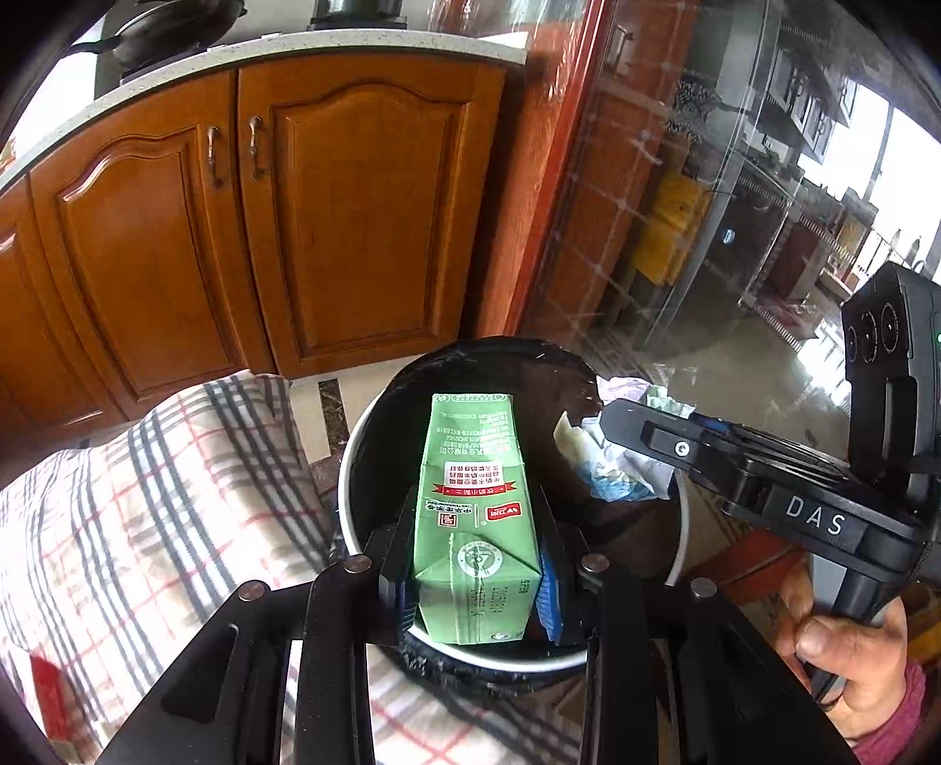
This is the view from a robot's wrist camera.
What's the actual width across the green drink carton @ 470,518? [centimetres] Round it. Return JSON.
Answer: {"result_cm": 3}
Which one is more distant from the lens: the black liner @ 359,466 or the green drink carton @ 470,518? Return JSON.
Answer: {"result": "black liner"}
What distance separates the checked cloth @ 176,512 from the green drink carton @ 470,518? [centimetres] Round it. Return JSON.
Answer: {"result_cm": 19}
